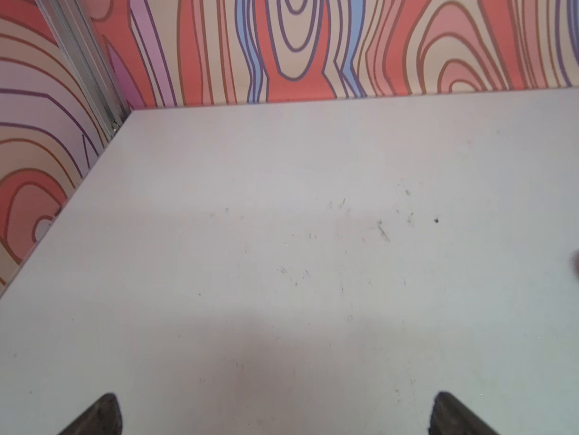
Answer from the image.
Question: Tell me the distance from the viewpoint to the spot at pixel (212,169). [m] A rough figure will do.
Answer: 0.34

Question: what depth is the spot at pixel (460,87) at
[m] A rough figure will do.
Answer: 0.43

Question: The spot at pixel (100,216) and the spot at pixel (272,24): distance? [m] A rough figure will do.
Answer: 0.29

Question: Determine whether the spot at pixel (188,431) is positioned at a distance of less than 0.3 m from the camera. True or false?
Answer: True

